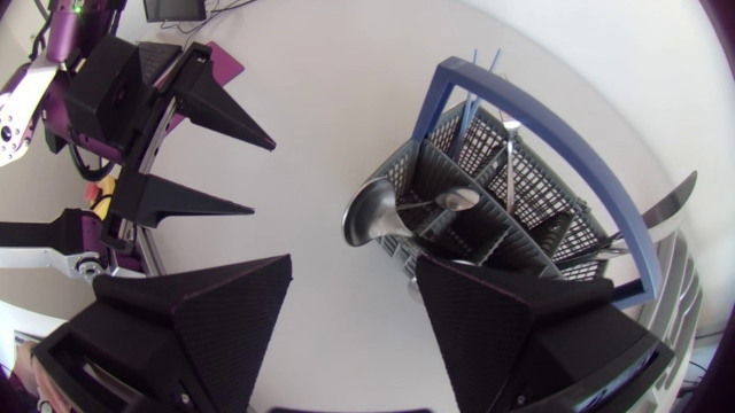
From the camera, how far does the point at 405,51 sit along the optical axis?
44.0 cm

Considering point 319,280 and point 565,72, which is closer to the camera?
point 319,280

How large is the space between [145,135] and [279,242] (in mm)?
220

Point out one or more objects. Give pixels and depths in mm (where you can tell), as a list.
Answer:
- basket (521, 196): 245 mm
- ladle (374, 218)

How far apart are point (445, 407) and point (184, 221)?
440 millimetres

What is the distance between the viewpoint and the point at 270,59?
1.534ft

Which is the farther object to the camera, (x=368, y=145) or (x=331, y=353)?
(x=368, y=145)

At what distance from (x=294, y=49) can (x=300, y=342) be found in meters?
0.52

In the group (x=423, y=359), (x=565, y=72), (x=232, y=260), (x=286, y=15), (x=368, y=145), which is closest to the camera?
(x=423, y=359)

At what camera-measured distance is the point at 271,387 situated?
0.788 feet

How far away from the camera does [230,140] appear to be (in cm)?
38.9

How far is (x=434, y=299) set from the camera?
9.2 centimetres

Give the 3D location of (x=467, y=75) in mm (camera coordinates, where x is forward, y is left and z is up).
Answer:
(125, -61, 65)

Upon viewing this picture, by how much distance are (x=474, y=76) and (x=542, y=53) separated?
0.55m

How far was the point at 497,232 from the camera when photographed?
8.01 inches

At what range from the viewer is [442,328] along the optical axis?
8.3cm

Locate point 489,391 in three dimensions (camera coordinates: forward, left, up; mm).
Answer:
(50, -37, -55)

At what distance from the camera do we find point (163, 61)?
0.52 meters
